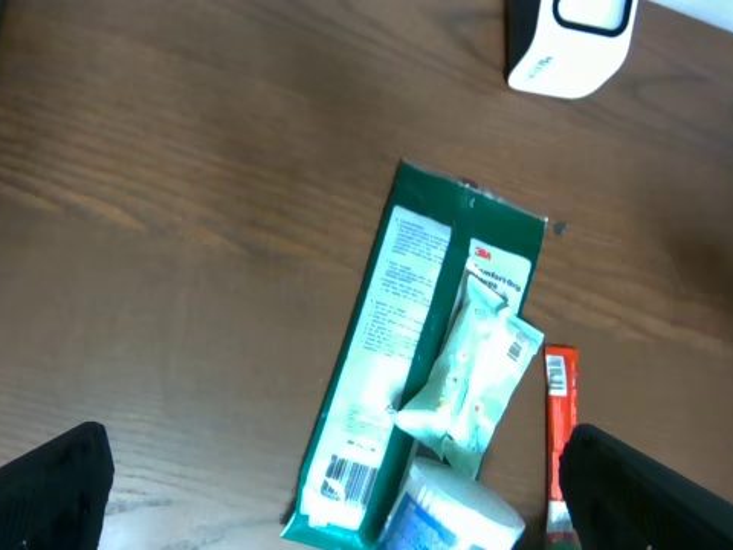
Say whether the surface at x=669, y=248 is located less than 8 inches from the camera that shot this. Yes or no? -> No
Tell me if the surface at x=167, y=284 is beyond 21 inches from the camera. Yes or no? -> No
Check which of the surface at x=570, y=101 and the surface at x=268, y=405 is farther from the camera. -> The surface at x=570, y=101
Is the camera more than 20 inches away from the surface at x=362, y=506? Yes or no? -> No
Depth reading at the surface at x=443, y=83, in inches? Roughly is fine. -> 18 inches
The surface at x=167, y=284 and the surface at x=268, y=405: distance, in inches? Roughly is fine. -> 5 inches
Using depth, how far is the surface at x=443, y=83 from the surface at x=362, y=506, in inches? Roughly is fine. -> 14 inches
